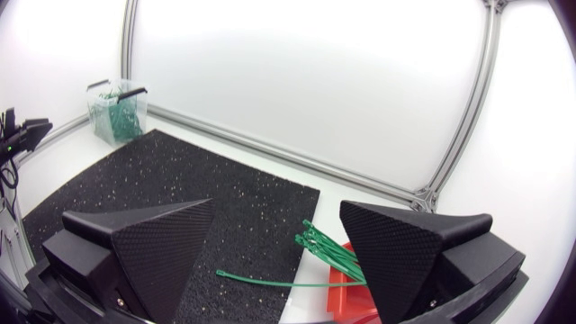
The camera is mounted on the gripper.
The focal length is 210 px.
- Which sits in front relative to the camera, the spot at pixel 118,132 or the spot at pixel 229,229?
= spot at pixel 229,229
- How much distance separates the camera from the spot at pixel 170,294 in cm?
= 5.5
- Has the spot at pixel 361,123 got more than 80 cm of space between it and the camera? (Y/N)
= N
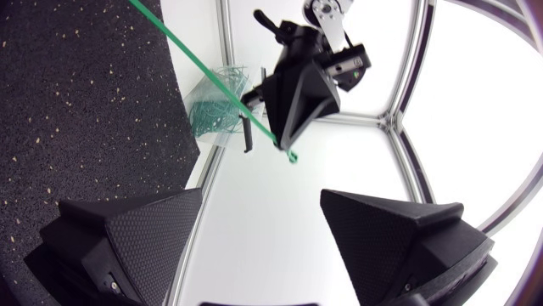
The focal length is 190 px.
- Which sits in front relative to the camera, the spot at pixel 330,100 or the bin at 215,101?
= spot at pixel 330,100
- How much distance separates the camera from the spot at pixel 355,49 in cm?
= 14.9
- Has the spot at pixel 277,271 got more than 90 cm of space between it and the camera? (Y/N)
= N
